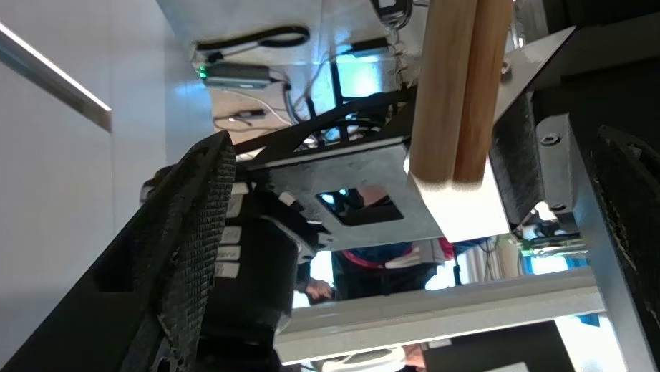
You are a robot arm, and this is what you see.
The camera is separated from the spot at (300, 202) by thirty-five centimetres.
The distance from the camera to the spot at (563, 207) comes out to thirty-two centimetres.
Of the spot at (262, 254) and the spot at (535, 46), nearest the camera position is the spot at (535, 46).
